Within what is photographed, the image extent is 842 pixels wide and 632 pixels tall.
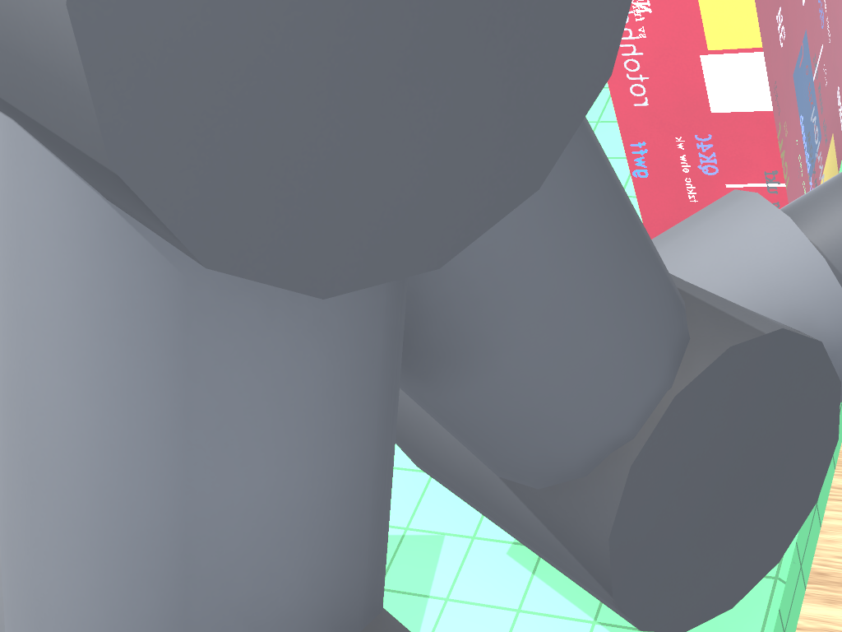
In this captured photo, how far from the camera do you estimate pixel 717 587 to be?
41.9 centimetres

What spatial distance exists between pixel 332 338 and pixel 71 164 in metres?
0.05

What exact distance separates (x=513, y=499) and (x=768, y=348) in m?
0.08

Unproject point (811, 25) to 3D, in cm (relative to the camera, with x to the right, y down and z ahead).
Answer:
(14.5, -10.7, 54.0)

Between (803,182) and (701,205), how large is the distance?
0.04 m

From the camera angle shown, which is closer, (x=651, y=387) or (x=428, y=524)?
(x=651, y=387)

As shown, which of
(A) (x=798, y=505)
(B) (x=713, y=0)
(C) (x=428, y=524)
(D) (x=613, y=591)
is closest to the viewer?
(D) (x=613, y=591)

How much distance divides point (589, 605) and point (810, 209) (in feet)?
0.48

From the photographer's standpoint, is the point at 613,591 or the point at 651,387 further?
the point at 613,591

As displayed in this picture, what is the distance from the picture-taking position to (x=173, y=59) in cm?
17.7

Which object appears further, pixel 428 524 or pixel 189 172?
pixel 428 524

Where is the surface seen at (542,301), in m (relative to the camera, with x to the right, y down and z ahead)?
(0.025, -0.003, 0.300)

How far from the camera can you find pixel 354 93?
196 mm

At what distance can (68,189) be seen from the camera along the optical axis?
8.46 inches

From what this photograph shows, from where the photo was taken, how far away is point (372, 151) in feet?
0.66

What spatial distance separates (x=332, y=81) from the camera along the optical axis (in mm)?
193

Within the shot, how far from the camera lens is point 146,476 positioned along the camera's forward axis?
0.23m

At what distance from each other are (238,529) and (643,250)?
141 mm

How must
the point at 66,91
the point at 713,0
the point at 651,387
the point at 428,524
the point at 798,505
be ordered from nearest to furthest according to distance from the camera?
1. the point at 66,91
2. the point at 651,387
3. the point at 798,505
4. the point at 713,0
5. the point at 428,524

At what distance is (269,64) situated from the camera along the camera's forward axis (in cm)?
18.6

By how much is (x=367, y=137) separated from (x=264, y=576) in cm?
8.3

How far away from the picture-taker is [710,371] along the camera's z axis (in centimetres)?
37.6

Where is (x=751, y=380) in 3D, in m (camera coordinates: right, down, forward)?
(0.089, 0.017, 0.390)
